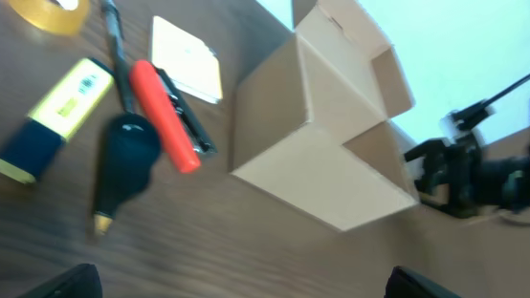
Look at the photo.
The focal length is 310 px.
**Question:** If the wrist turned the camera away from the yellow tape roll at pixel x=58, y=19, would it be turning right or left?
**Answer:** right

**Question:** To place a caption next to the yellow tape roll outside the gap between the yellow tape roll and the gripper, should it sit to the right or left of the yellow tape roll?
**Answer:** left

